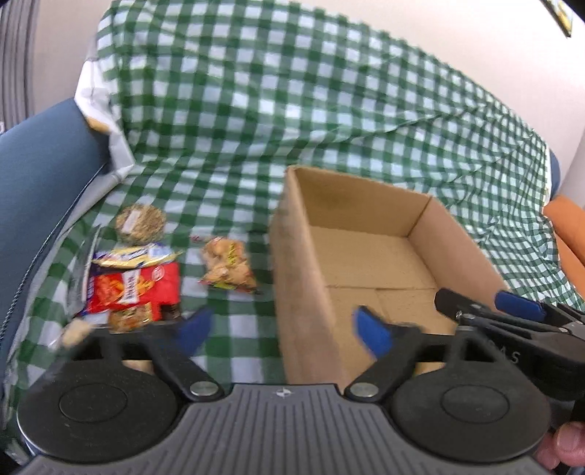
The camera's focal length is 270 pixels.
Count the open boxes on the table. One
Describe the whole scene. A table covered with a green and white checked cloth holds an open, empty cardboard box and a small group of wrapped snacks to its left. A black gripper reaches in from the bottom of the view, and blue seating is visible at the left edge.
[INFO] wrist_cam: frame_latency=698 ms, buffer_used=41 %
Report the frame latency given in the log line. The frame latency is 698 ms.
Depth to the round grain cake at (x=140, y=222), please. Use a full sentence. Along the camera's viewing axis, the round grain cake at (x=140, y=222) is 0.365 m out.
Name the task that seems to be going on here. Packing snacks into a box
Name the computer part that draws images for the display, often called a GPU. Graphics processing unit
